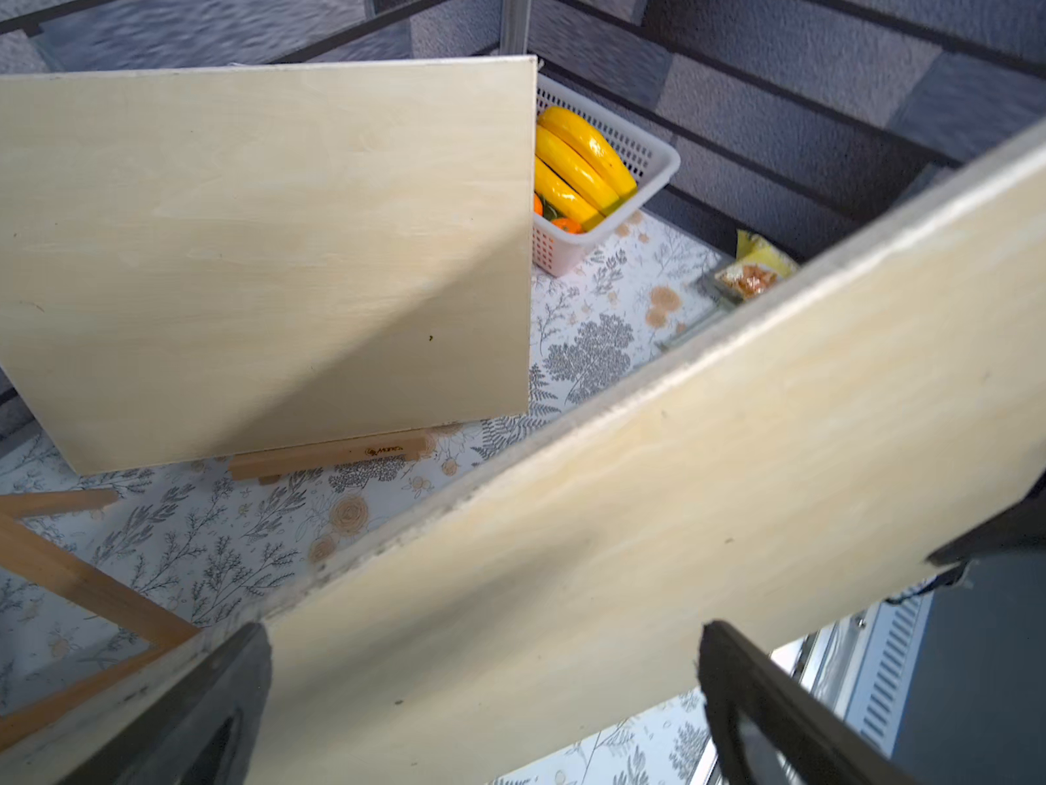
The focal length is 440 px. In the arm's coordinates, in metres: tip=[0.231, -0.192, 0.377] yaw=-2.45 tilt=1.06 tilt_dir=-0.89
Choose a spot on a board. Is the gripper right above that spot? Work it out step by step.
Board: at (661, 509)
Spot straight below the gripper: (477, 669)
Error right in the picture ≈ 0.056 m
Error up in the picture ≈ 0.035 m
Picture right, in the arm's axes = (cos(yaw), sin(yaw)) = (cos(-2.45), sin(-2.45)) = (-0.770, -0.638)
Picture up, in the arm's axes = (-sin(yaw), cos(yaw)) = (0.638, -0.770)
Move = error right × picture right + error up × picture up = 0.056 × (-0.770, -0.638) + 0.035 × (0.638, -0.770) = (-0.021, -0.063) m
New position = tip + move = (0.231, -0.192) + (-0.021, -0.063) = (0.210, -0.255) m
Distance to move = √((-0.021)² + (-0.063)²) = 0.066 m
Lined up (within 0.02 m)? 0.066 ≥ 0.02, so no
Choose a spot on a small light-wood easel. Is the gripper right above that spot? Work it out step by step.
Small light-wood easel: at (336, 454)
Spot straight below the gripper: (477, 669)
Error right in the picture ≈ -0.139 m
Error up in the picture ≈ 0.185 m
Picture right, in the arm's axes = (cos(yaw), sin(yaw)) = (cos(-2.45), sin(-2.45)) = (-0.770, -0.638)
Picture up, in the arm's axes = (-sin(yaw), cos(yaw)) = (0.638, -0.770)
Move = error right × picture right + error up × picture up = -0.139 × (-0.770, -0.638) + 0.185 × (0.638, -0.770) = (0.225, -0.054) m
New position = tip + move = (0.231, -0.192) + (0.225, -0.054) = (0.456, -0.246) m
Distance to move = √(0.225² + (-0.054)²) = 0.231 m
Lined up (within 0.02 m)? 0.231 ≥ 0.02, so no
